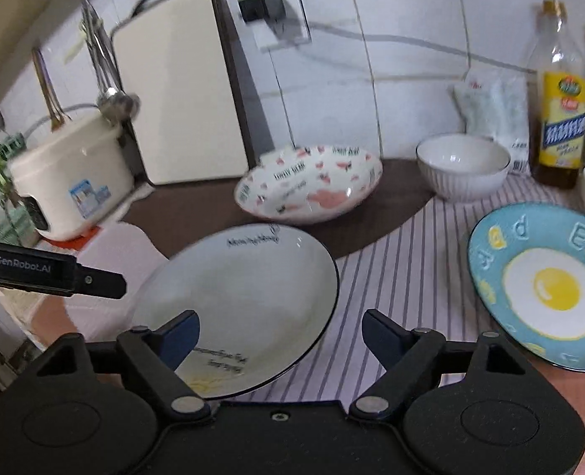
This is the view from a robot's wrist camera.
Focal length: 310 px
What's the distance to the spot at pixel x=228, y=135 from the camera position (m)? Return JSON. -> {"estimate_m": 0.491}
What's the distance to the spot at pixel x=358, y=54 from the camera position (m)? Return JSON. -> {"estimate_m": 0.390}
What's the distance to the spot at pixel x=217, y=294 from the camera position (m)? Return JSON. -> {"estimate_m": 0.294}
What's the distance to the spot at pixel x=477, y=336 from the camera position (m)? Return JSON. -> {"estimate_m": 0.202}
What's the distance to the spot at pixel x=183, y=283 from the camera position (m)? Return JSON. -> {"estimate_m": 0.310}
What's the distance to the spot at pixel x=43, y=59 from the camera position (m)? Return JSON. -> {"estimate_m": 0.553}
